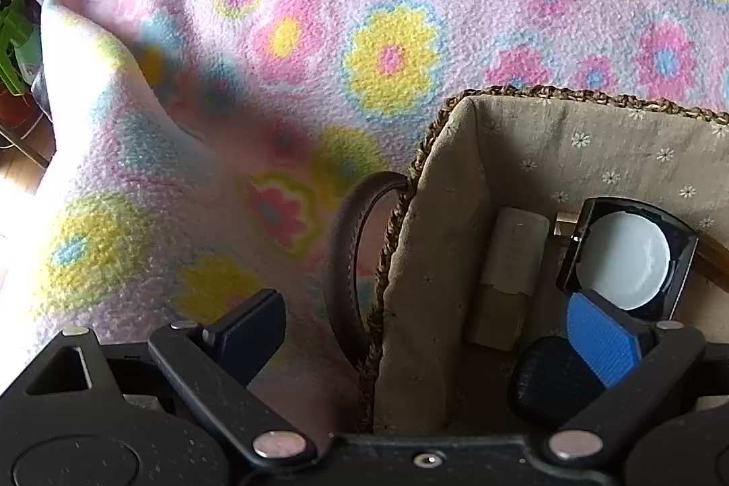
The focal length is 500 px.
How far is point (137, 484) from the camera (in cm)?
4.6
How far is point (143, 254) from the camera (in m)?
0.14
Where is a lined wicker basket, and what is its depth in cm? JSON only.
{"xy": [647, 144], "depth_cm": 23.6}
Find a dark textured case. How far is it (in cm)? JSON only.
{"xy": [550, 379], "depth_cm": 23.1}
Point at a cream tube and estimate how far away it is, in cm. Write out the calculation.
Pixel: (509, 272)
Edge pixels: (488, 348), (528, 211)
Size in the image = √((528 - 488)² + (348 - 211)²) = 143 px
Real size ≈ 8.0 cm
Depth = focal length · real size / size in the image = 500 · 8.0 / 143 = 28.0 cm
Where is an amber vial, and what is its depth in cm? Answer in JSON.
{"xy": [725, 270], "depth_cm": 25.6}
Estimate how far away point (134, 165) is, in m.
0.17
